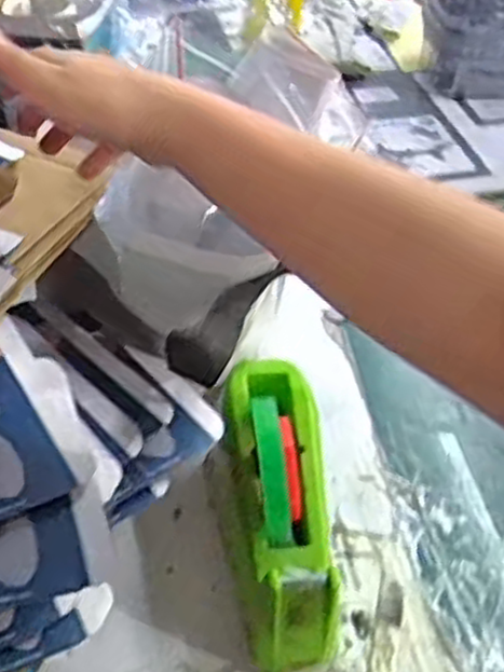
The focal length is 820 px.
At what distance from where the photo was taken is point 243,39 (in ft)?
2.435

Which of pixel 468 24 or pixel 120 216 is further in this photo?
pixel 468 24

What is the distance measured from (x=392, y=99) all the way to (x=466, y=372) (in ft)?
2.685

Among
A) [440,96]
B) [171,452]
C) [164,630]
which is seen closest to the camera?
[171,452]

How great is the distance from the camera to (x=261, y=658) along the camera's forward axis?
1.833 feet

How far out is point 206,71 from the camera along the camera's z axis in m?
0.516

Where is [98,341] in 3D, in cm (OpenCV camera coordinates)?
(-10.6, 0.3, 56.0)

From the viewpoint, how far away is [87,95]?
14.76 inches

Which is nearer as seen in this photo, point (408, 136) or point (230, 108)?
point (230, 108)

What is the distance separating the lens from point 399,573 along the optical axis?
0.636m

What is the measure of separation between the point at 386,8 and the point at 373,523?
0.882 meters

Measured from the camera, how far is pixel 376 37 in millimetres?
1240

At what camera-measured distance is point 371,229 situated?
372 mm

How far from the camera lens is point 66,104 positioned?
14.92 inches

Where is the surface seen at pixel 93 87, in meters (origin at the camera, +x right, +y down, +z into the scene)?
(-0.074, -0.116, 0.372)

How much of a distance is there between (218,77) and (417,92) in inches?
27.43

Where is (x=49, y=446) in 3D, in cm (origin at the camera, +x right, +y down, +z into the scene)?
(-10.6, 5.7, 42.3)

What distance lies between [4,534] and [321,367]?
0.406 m

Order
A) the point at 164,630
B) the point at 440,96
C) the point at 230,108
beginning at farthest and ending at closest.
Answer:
the point at 440,96 → the point at 164,630 → the point at 230,108

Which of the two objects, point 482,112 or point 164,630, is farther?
point 482,112

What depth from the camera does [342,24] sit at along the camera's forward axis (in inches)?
50.89

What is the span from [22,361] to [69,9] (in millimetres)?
524

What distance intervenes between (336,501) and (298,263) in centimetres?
33.3
